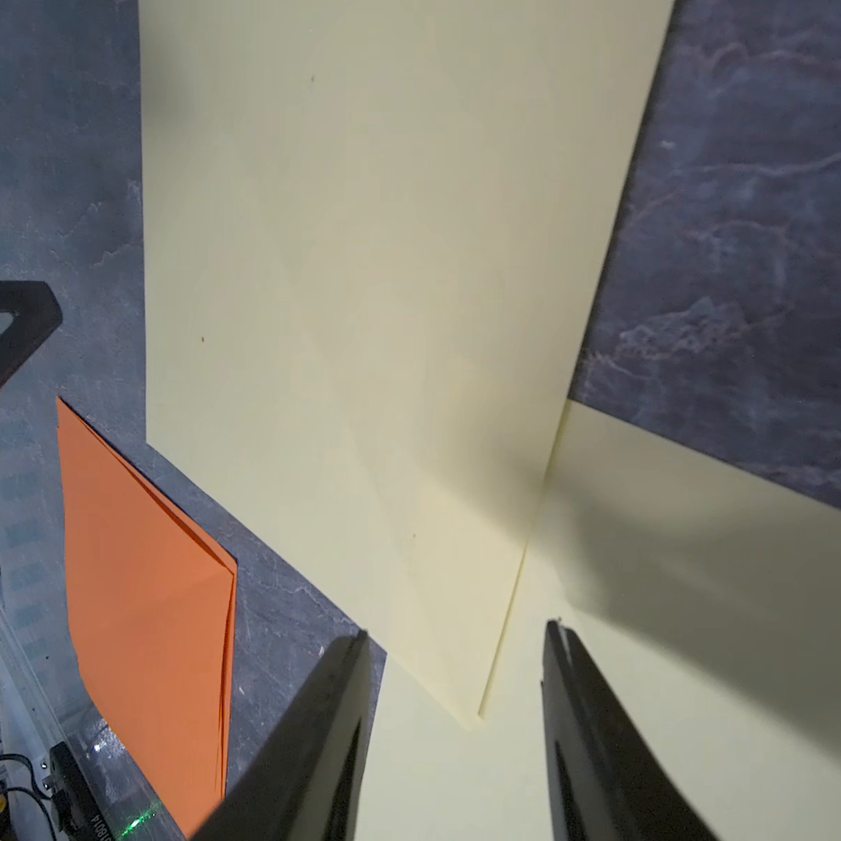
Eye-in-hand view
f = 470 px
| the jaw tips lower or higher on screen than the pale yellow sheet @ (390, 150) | Lower |
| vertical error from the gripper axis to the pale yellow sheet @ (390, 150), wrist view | Up 9 cm |
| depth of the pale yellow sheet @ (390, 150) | 12 cm |
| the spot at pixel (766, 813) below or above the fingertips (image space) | Below |
